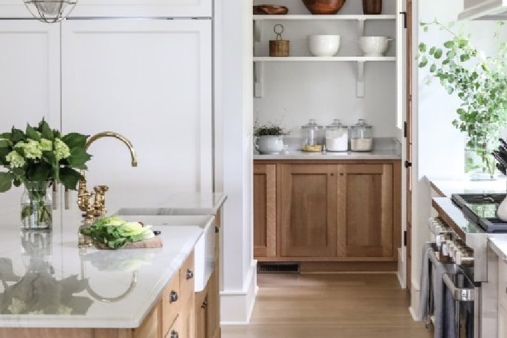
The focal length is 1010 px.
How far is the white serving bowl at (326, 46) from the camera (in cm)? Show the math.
Opposite edges: (308, 46), (340, 46)
Physical size ~ 23.4 cm
Size in pixels = 340 - 308 = 32 px
Distance = focal length * physical size / size in pixels = 1010 * 23.4 / 32 = 738.6 cm
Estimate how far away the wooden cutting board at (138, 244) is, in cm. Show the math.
Opposite edges: (95, 246), (162, 241)
Physical size ~ 23.1 cm
Size in pixels = sqrt((162 - 95)**2 + (246 - 241)**2) = 67 px
Distance = focal length * physical size / size in pixels = 1010 * 23.1 / 67 = 348.2 cm
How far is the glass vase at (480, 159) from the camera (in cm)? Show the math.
Opposite edges: (476, 138), (476, 180)
Physical size ~ 23.3 cm
Size in pixels = 180 - 138 = 42 px
Distance = focal length * physical size / size in pixels = 1010 * 23.3 / 42 = 560.3 cm
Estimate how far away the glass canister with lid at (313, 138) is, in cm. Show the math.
Opposite edges: (312, 119), (312, 152)
Physical size ~ 25.2 cm
Size in pixels = 152 - 119 = 33 px
Distance = focal length * physical size / size in pixels = 1010 * 25.2 / 33 = 771.3 cm
